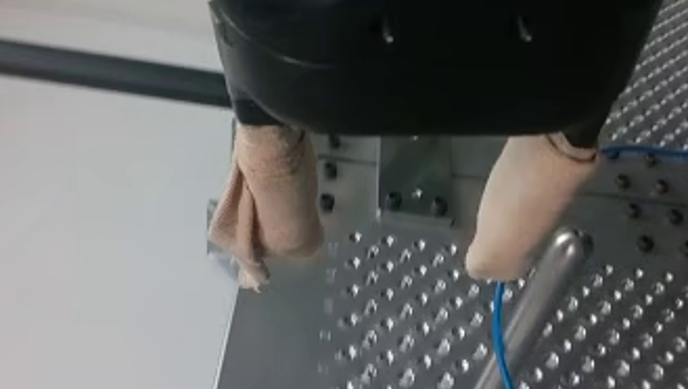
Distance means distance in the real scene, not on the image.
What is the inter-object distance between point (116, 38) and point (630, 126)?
143.2 cm

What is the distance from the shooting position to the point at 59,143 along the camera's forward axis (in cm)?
138.6

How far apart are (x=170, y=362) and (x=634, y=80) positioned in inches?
32.67

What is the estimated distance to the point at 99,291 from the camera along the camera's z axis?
1141mm

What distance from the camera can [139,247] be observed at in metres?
1.217

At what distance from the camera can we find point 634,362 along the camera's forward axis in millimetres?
348

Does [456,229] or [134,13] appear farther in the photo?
[134,13]

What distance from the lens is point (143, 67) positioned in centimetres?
52.4

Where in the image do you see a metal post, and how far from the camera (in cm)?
(532,310), 20.6 cm

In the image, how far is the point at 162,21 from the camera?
66.98 inches

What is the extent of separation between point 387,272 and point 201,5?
1448mm

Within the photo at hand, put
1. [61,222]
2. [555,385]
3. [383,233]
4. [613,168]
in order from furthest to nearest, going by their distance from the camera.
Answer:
[61,222]
[613,168]
[383,233]
[555,385]

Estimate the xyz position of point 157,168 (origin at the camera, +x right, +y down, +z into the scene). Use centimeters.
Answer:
(-39.6, -5.6, 137.1)

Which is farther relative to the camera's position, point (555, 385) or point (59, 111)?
point (59, 111)

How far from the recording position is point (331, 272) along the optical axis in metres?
0.367

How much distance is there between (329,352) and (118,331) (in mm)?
860

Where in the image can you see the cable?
(496,341)

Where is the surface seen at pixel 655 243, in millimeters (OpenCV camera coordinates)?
(208, 33, 418)

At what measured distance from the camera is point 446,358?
33.5 centimetres
